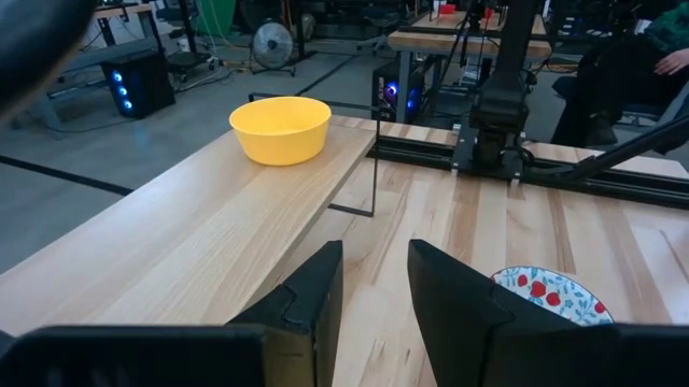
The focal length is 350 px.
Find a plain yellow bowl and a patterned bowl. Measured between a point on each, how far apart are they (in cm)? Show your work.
Plain yellow bowl: pixel (278, 124), depth ≈ 43.6 cm
Patterned bowl: pixel (544, 286), depth ≈ 38.7 cm
Difference in the image plane ≈ 36.1 cm
Depth difference = 43.6 - 38.7 = 4.9 cm
Distance = sqrt(difference in the image plane^2 + depth difference^2) = sqrt(36.1^2 + 4.9^2) = 36.4 cm
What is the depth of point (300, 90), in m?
3.655
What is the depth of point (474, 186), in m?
0.629
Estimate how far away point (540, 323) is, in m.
0.059
